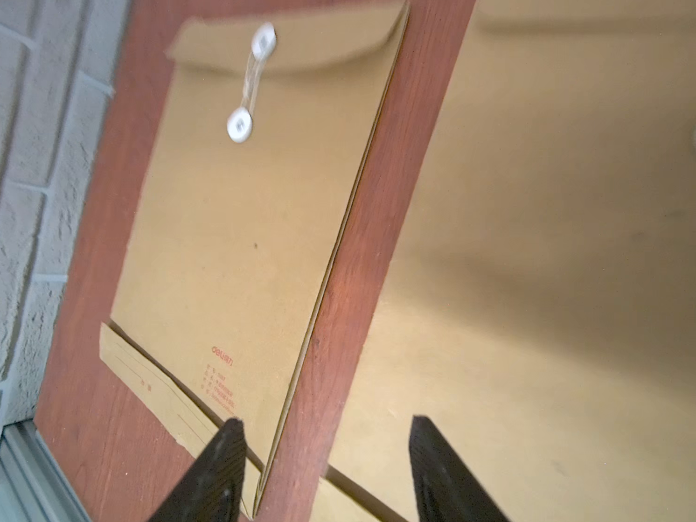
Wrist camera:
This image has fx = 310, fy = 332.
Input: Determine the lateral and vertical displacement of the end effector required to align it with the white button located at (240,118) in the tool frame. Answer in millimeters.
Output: 75 left / 68 up
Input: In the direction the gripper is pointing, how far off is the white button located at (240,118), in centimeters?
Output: 21.5
